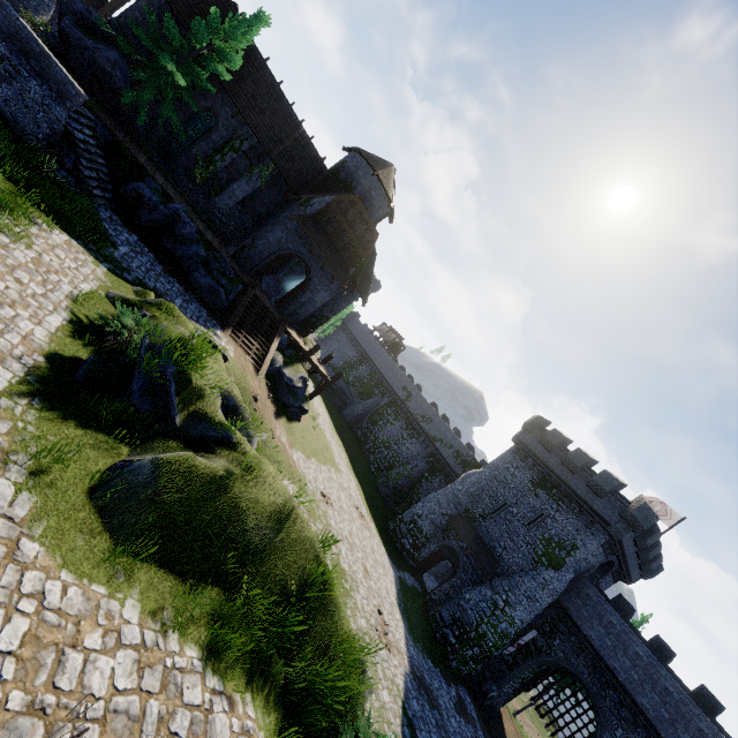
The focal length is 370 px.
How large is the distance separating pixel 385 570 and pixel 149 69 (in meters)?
31.0

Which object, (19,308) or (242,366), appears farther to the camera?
(242,366)

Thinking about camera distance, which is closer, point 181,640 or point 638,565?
point 181,640

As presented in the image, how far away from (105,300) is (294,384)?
13.8m

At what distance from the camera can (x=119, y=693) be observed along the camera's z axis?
4.07m

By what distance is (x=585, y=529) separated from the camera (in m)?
26.4

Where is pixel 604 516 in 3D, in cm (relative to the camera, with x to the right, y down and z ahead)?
(1660, 1035, 2597)

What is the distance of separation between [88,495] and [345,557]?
1663cm

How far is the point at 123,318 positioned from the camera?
9.20 metres

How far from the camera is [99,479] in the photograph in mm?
5898

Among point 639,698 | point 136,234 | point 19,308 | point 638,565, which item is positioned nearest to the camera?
point 19,308

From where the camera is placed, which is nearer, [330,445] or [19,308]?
[19,308]

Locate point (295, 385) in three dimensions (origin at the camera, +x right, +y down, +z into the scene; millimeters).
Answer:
(-4753, 1085, 23953)

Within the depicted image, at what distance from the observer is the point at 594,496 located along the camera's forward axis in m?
27.1

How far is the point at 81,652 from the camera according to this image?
4047 mm

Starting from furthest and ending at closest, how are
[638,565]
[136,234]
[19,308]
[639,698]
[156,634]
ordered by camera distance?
[638,565] → [639,698] → [136,234] → [19,308] → [156,634]

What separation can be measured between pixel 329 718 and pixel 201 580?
3401mm

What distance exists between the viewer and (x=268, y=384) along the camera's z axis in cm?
2180

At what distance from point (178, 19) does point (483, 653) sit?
138 ft

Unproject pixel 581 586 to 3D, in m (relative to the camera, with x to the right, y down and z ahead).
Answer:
(15.37, 15.70, 26.66)

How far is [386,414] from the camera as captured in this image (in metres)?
49.1

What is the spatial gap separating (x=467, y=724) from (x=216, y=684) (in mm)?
23319

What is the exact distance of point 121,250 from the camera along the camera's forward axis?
14.5 m
